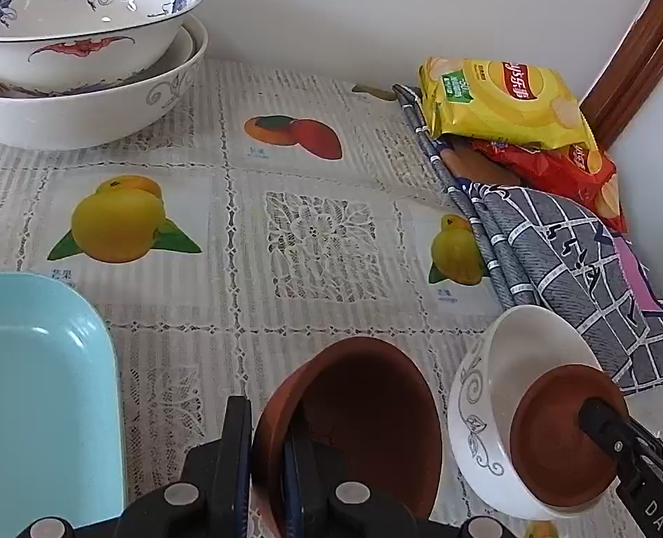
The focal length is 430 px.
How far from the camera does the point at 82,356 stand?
16.3 cm

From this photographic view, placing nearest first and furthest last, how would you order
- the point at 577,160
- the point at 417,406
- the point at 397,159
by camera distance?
the point at 417,406
the point at 397,159
the point at 577,160

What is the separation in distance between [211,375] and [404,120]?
34.3 centimetres

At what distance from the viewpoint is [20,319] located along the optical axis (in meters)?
0.158

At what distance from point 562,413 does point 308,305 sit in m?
0.157

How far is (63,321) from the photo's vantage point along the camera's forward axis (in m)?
0.162

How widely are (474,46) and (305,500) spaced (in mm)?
533

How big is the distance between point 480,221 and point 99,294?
29.0 centimetres

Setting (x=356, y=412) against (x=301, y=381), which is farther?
(x=356, y=412)

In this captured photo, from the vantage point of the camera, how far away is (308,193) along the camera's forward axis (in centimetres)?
30.0

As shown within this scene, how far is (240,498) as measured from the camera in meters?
0.072

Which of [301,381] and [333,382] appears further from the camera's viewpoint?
[333,382]

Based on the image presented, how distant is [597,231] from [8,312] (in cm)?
46.0

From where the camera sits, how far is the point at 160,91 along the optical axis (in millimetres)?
230

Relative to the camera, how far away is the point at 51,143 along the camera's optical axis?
21.6 cm

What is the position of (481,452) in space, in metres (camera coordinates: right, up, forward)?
(0.073, -0.083, 0.181)

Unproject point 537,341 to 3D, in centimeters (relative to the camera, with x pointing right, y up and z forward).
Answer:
(13.0, -4.2, 24.5)

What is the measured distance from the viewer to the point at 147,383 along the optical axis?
0.619ft

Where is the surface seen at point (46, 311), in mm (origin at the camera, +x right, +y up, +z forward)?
(-125, -17, 160)

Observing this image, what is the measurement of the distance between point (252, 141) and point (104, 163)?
0.114 metres

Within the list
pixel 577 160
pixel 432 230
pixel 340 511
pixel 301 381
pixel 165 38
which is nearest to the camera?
pixel 340 511

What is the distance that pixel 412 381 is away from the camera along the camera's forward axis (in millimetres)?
133
